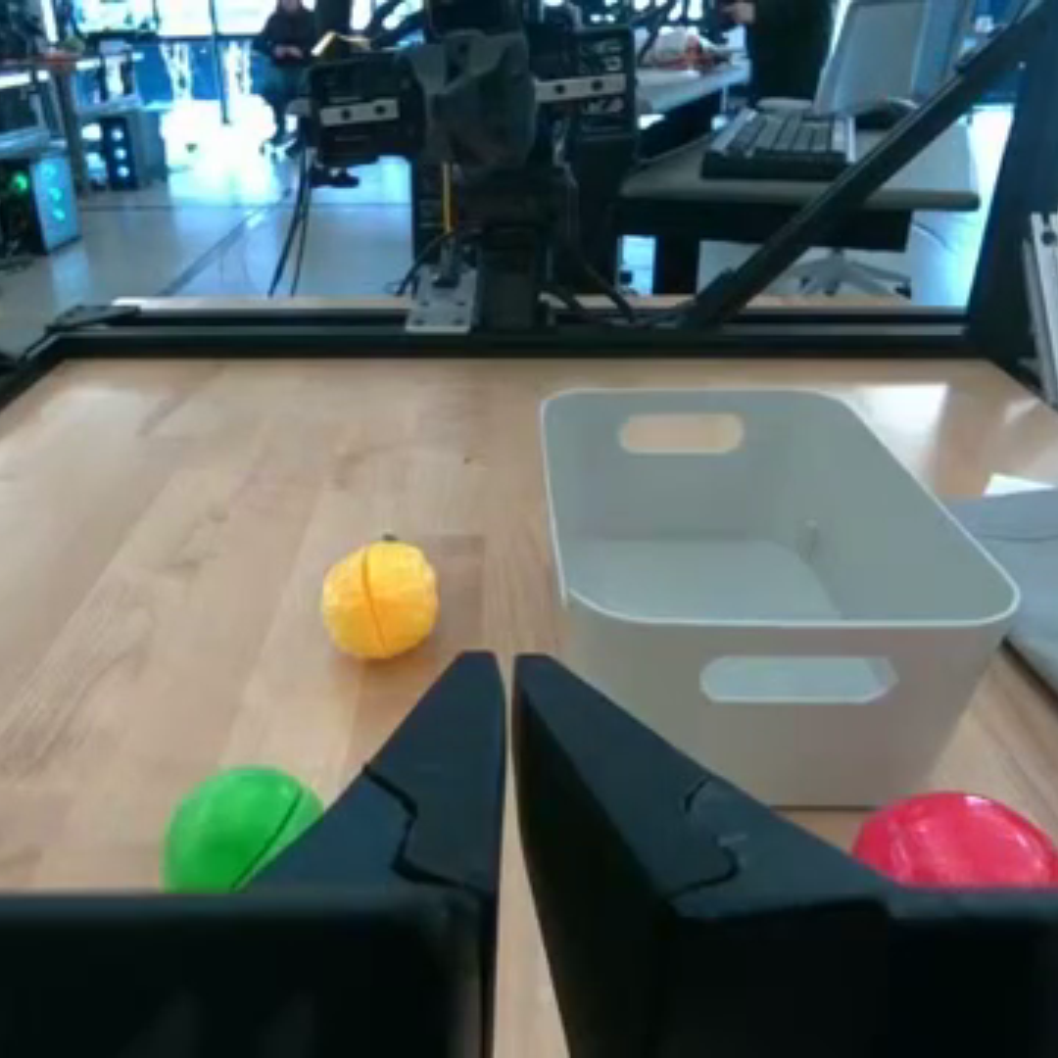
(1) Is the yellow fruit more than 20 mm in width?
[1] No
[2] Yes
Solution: [2] Yes
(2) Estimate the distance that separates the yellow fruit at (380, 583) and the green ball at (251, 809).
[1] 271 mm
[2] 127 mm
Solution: [2] 127 mm
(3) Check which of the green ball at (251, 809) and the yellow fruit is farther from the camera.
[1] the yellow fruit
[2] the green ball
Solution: [1] the yellow fruit
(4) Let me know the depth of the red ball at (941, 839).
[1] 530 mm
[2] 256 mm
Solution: [2] 256 mm
